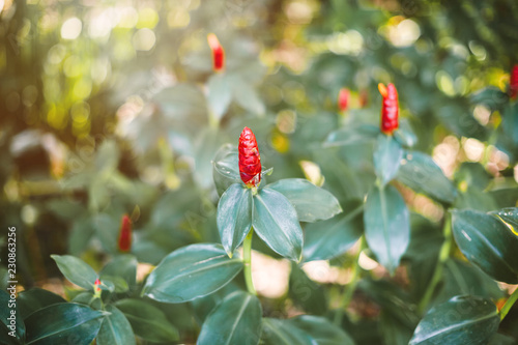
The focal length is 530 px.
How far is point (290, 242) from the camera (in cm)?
63.3
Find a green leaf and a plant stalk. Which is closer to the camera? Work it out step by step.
Green leaf: at (191, 274), depth ≈ 69.5 cm
Plant stalk: at (438, 265), depth ≈ 88.8 cm
Comparison: 69.5 < 88.8
Closer to the camera: green leaf
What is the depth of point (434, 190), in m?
0.778
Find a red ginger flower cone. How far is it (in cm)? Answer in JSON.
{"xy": [249, 159], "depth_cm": 62.5}
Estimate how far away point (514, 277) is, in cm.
70.6
